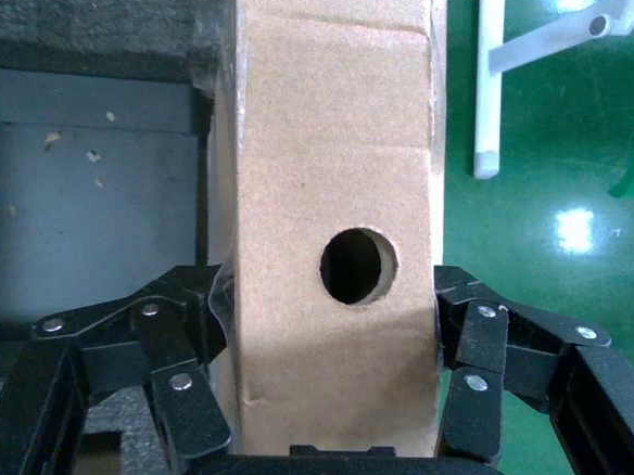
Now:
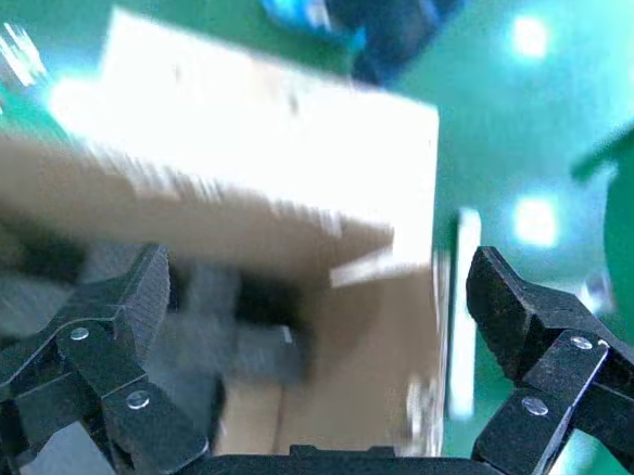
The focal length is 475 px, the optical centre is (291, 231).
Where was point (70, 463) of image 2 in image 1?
[35, 214]
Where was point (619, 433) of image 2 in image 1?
on the gripper
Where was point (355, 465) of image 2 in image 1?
on the gripper
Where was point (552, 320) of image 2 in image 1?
on the gripper
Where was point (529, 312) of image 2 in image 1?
on the gripper
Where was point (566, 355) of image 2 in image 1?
on the gripper
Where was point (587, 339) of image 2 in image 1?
on the gripper
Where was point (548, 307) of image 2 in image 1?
on the gripper
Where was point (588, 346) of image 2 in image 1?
on the gripper
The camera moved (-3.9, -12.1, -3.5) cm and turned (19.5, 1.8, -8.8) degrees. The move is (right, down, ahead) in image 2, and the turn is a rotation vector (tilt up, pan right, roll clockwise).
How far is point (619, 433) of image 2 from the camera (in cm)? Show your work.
Match in image 1: it moves with the camera, so can't triangulate
Estimated depth: about 9.7 cm
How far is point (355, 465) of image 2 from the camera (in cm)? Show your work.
Match in image 1: it moves with the camera, so can't triangulate
Estimated depth: about 7.0 cm
